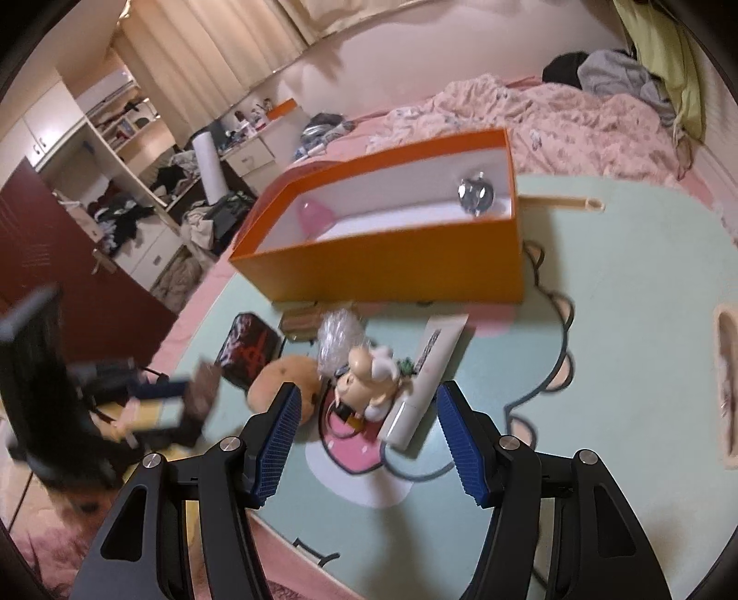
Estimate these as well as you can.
estimated depth of pixel [452, 313]: 17.9 centimeters
camera depth of pixel [144, 392]: 15.4 centimeters
3D dist pixel [430, 528] to pixel [144, 392]: 20.6 centimeters
pixel [353, 387] depth value: 14.0 centimeters
